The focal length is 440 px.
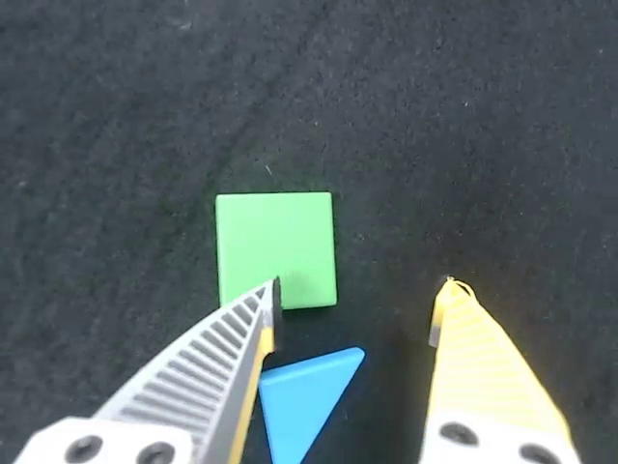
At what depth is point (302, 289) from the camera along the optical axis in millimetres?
129

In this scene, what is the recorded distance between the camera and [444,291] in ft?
0.419

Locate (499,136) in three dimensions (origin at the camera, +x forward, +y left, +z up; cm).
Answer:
(15.8, -7.2, 3.2)

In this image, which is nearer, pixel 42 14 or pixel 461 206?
pixel 42 14

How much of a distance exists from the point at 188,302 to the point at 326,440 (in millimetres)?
62

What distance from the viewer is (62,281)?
12.5cm

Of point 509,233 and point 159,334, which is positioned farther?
point 509,233

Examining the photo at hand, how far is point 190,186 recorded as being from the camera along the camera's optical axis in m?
0.134

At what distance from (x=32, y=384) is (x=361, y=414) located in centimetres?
9.8

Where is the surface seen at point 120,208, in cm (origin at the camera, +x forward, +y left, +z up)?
(12.9, 5.2, 0.5)

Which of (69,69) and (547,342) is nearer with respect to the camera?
(69,69)

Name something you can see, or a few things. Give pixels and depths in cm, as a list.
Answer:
- light blue triangle [307,391]: 13.1 cm
- green square [277,249]: 12.8 cm

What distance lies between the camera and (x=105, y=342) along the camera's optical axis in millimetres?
126

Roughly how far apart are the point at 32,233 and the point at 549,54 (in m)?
0.185

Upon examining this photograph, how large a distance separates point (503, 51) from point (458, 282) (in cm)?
8.5

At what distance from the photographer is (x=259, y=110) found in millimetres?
139

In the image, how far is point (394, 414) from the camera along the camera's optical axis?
14.5 cm

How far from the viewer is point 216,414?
81 mm
